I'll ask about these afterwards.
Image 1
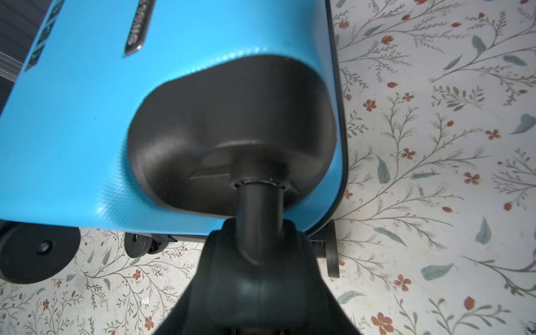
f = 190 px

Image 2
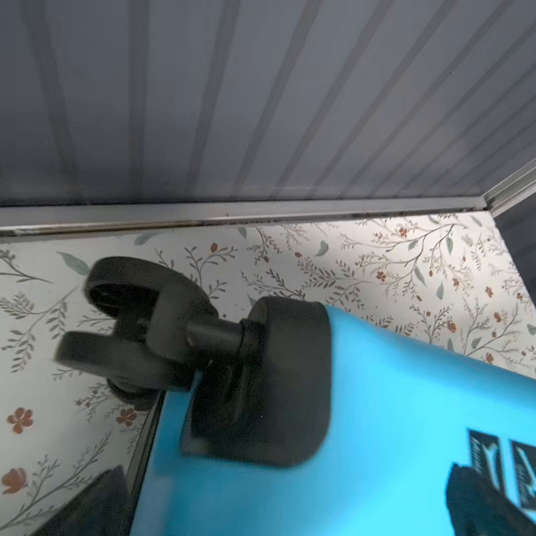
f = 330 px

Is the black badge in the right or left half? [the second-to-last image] left
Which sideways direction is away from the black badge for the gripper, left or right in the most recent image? left
